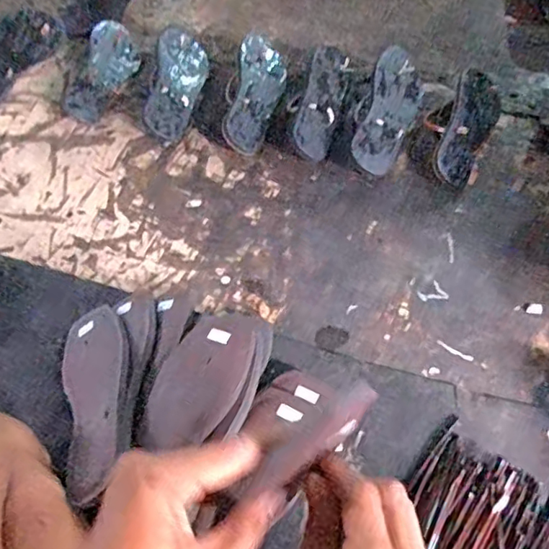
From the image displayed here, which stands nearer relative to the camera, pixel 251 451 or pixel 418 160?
pixel 251 451

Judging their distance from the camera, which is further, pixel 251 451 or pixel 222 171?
pixel 222 171

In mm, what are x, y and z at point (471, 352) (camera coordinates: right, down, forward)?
(231, 92, 635)

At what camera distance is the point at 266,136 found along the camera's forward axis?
863 millimetres

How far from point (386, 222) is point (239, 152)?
26.2 cm

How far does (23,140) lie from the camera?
0.90 metres

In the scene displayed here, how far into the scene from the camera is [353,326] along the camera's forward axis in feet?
2.22

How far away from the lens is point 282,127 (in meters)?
0.87

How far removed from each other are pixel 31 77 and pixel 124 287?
0.49 m

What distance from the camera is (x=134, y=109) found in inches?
35.35

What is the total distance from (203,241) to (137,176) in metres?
0.17

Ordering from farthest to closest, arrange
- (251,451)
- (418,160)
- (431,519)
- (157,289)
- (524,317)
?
(418,160) > (157,289) > (524,317) > (431,519) > (251,451)

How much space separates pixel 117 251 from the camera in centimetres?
77.0

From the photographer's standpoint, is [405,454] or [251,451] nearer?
[251,451]

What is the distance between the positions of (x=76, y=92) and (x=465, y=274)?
0.69 m

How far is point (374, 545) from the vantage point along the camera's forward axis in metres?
0.26

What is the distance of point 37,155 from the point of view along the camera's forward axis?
0.88 metres

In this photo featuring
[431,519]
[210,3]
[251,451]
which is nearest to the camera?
[251,451]

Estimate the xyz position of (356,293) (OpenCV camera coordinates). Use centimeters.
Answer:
(10.6, 2.5, 70.1)

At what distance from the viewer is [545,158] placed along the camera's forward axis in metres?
0.82

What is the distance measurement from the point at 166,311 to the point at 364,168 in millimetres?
366

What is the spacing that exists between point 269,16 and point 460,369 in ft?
2.62

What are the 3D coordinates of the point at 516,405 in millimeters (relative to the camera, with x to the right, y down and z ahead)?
(267, 145, 597)
